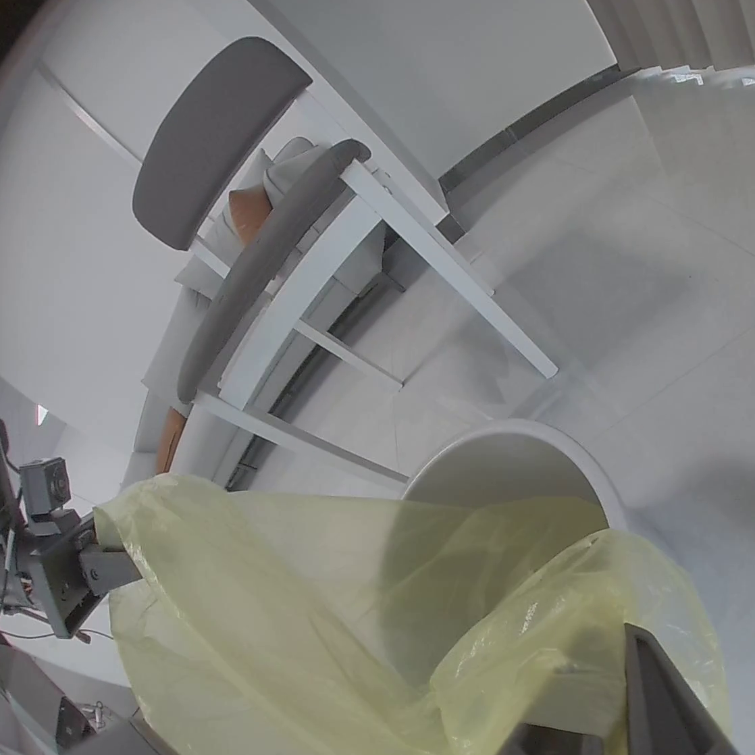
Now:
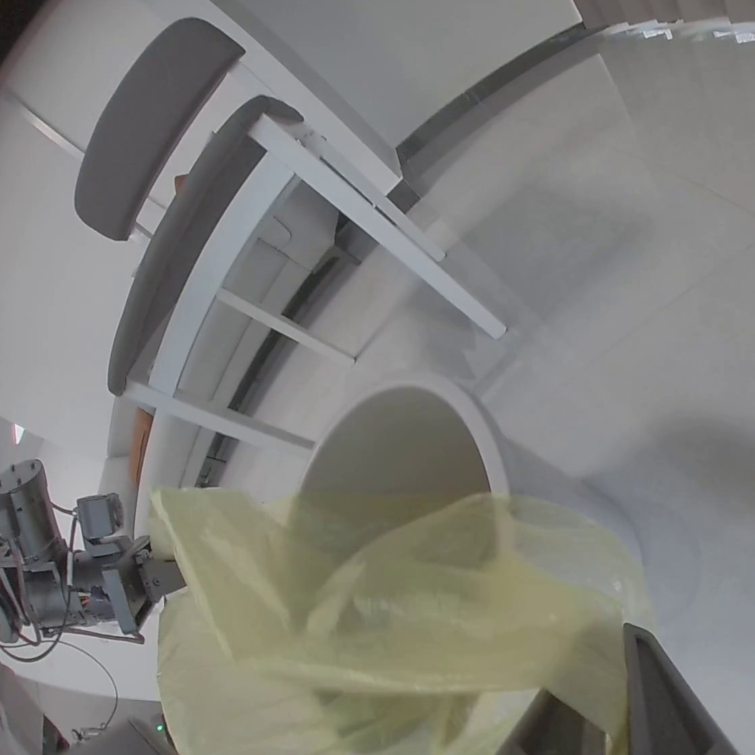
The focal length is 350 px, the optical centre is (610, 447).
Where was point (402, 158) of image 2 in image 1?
[445, 190]
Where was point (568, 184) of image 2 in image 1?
[612, 234]
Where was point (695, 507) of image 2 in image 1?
[729, 539]
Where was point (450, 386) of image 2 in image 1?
[556, 437]
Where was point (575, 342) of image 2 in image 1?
[622, 387]
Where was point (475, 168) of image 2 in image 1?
[520, 208]
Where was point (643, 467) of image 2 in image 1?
[683, 503]
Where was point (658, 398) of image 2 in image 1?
[697, 441]
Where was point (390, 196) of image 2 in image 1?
[439, 228]
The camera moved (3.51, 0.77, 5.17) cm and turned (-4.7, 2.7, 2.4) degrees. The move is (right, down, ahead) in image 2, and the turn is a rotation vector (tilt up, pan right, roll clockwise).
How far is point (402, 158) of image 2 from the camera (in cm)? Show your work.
Match in image 1: (445, 190)
Lens distortion: too large to triangulate
Depth by eye: about 122.9 cm
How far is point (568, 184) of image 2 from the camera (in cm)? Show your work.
Match in image 1: (612, 234)
Lens distortion: too large to triangulate
Depth by eye: about 59.1 cm
